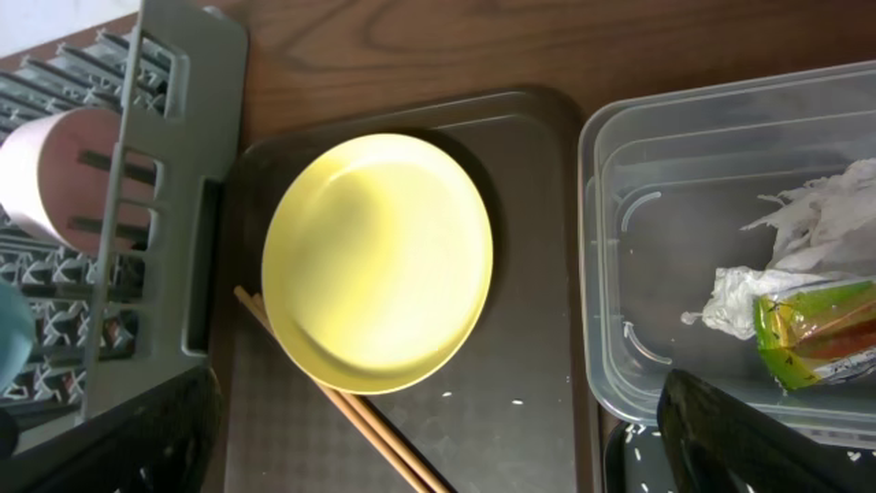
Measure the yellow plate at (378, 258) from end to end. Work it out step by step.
Actual span ≈ 18.6 cm
Edges: (377, 134), (377, 392)
Span in pixels = 392 − 134 = 258 px
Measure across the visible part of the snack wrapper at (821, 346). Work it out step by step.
Actual span ≈ 4.5 cm
Edges: (812, 285), (827, 382)
Span in pixels = √((827 − 812)² + (382 − 285)²) = 98 px
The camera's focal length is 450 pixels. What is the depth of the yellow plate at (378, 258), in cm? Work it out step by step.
Distance from the camera = focal length × actual span / span in pixels = 450 × 18.6 / 258 = 32.4 cm
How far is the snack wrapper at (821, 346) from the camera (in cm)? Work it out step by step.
Distance from the camera = focal length × actual span / span in pixels = 450 × 4.5 / 98 = 20.7 cm
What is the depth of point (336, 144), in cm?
36.4
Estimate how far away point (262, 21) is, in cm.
42.9
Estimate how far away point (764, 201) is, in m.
0.246
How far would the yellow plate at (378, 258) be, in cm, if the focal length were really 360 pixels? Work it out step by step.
Distance from the camera = focal length × actual span / span in pixels = 360 × 18.6 / 258 = 26.0 cm
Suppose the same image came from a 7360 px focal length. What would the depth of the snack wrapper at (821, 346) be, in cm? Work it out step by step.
Distance from the camera = focal length × actual span / span in pixels = 7360 × 4.5 / 98 = 338.0 cm
